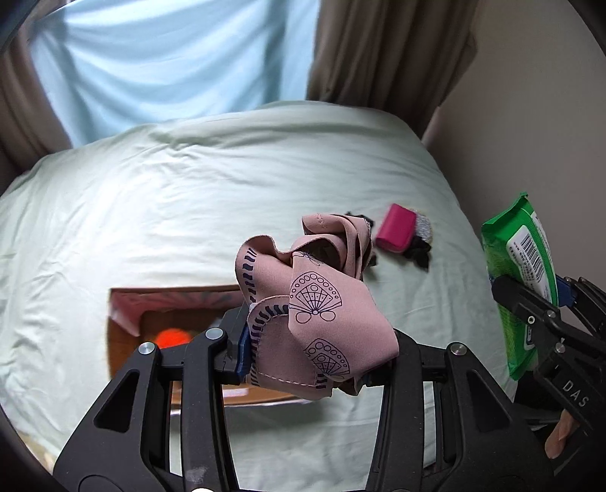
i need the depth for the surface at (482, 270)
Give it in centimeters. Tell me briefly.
About 47.2 centimetres from the camera.
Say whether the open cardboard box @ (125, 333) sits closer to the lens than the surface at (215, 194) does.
yes
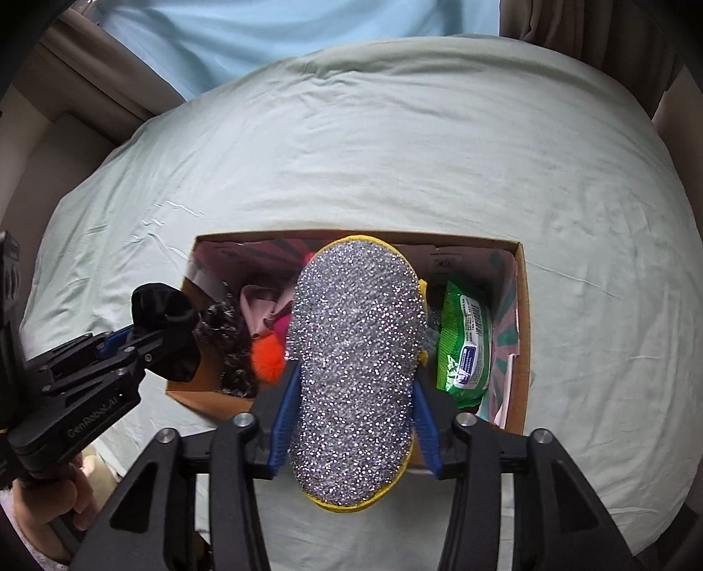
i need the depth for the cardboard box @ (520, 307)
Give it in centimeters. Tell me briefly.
About 16.6 centimetres from the camera.
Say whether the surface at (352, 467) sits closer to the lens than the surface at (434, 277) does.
yes
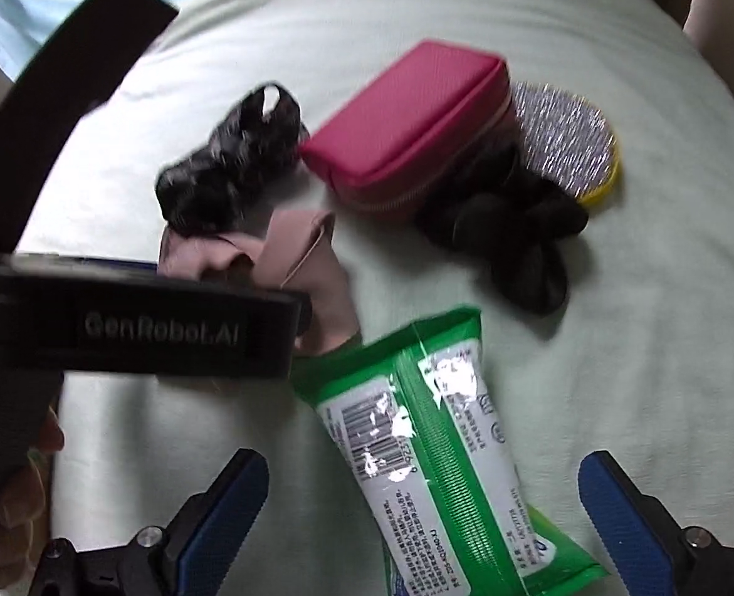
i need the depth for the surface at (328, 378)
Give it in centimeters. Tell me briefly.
About 13.4 centimetres from the camera.
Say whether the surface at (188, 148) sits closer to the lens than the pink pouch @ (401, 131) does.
no
